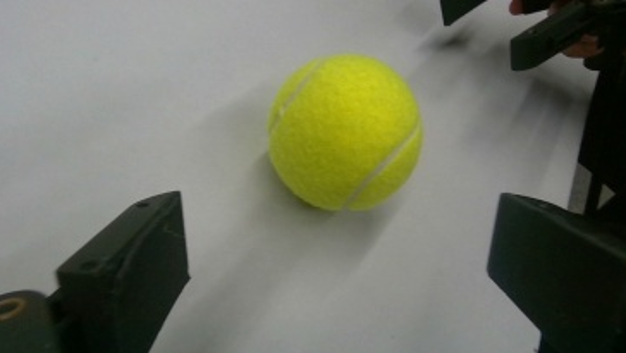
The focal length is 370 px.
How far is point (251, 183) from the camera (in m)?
0.176
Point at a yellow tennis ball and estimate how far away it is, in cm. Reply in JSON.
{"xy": [346, 128], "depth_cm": 13.2}
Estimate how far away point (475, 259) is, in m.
0.198
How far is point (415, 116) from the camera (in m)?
0.144
